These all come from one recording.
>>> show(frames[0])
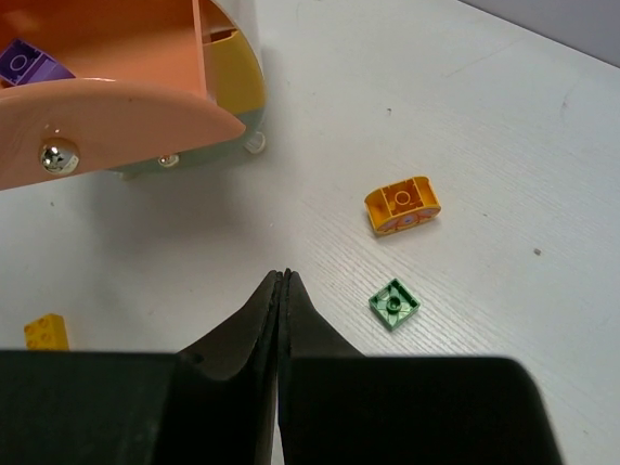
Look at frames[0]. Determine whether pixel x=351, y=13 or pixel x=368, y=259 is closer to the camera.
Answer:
pixel x=368, y=259
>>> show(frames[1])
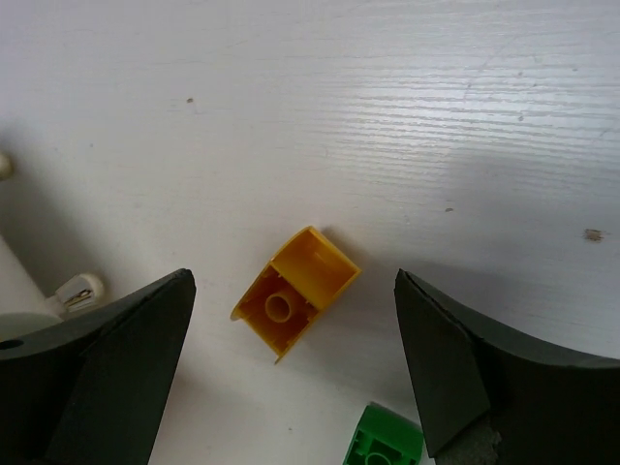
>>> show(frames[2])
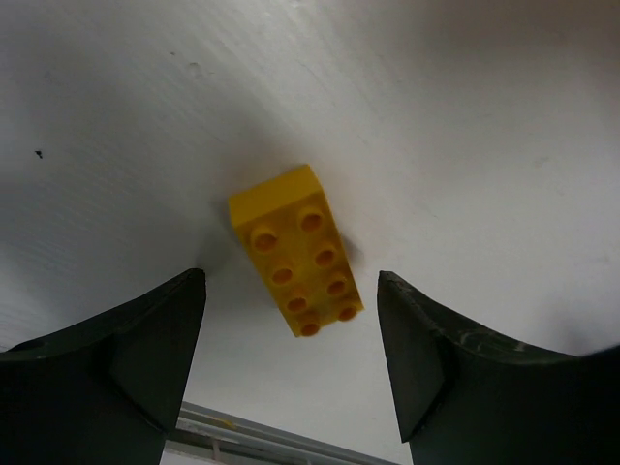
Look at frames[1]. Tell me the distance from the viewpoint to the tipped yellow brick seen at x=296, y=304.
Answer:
approx. 165 mm
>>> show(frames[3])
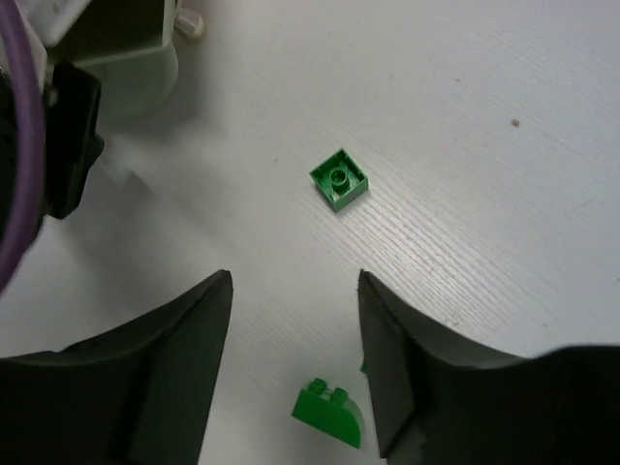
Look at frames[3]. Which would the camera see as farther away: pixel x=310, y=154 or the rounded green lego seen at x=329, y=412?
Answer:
pixel x=310, y=154
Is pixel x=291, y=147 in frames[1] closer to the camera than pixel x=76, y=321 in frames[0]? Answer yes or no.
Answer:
yes
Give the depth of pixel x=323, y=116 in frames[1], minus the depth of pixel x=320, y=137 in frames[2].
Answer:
55 mm
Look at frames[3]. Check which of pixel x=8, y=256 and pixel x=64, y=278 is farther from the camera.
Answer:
pixel x=64, y=278
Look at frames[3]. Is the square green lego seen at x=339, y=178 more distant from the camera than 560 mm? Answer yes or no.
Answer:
no
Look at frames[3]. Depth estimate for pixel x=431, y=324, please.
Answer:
approx. 95 mm
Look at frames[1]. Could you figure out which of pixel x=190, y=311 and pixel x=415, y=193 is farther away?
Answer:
pixel x=415, y=193
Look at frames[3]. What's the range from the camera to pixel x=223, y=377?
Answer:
approx. 292 mm
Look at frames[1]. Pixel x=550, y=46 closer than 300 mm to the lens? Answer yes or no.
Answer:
yes
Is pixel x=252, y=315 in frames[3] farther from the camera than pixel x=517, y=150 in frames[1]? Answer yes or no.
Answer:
yes
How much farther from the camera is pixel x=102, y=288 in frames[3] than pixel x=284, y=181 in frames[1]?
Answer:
128 mm
